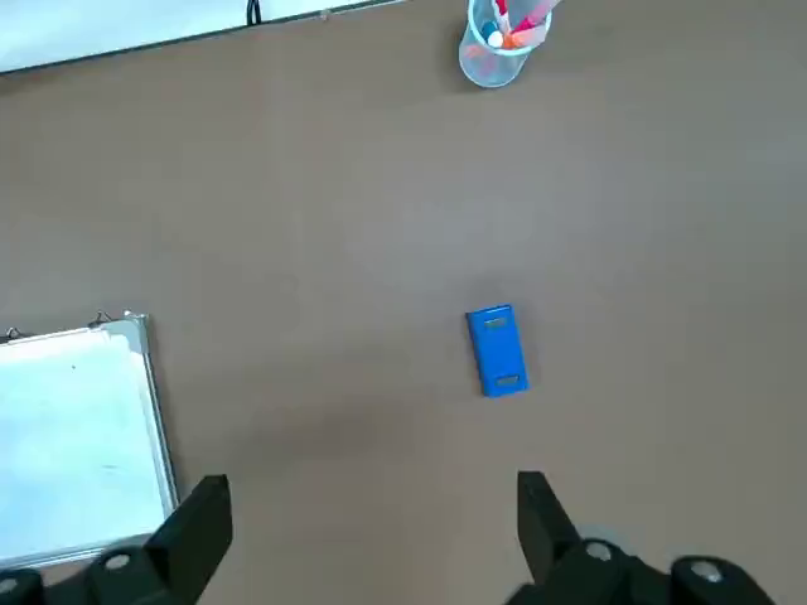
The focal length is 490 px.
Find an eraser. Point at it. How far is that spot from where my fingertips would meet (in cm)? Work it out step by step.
Where the fingertips would meet: at (378, 475), depth ≈ 15.6 cm
Eraser: at (497, 351), depth ≈ 59.9 cm
Forward = object depth - fingertip depth = 59.9 - 15.6 = 44.3 cm
Right of the fingertips ≈ 12.1 cm
Down from the fingertips ≈ 0.2 cm
Total distance = √(forward² + right² + down²) = √(44.3² + 12.1² + 0.2²) = 45.9 cm
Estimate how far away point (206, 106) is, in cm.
61.1
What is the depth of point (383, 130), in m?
0.61
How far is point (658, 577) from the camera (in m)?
0.10
